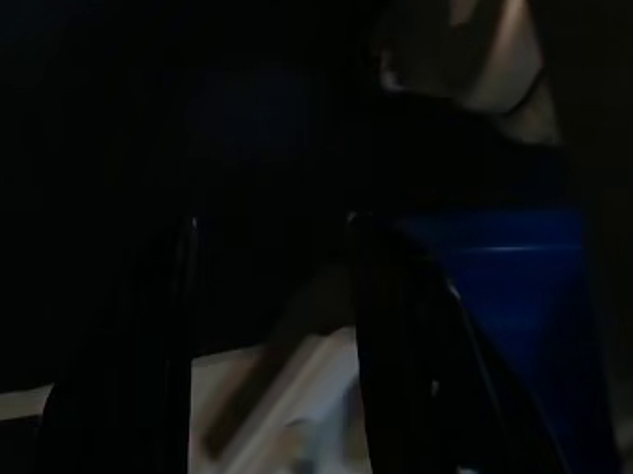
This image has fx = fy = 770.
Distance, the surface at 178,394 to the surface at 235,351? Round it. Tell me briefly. Best guess: 64 centimeters.
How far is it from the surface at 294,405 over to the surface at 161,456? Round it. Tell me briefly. Estimated: 64 centimeters.
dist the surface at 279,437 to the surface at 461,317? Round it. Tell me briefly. Around 66 centimeters.
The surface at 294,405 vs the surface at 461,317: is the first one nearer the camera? no
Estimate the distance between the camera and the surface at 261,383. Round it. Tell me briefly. 72 centimeters, roughly.
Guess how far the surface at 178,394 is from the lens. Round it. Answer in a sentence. I'd estimate 8 centimeters.
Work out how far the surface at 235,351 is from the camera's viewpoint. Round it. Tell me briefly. 71 centimeters or so.
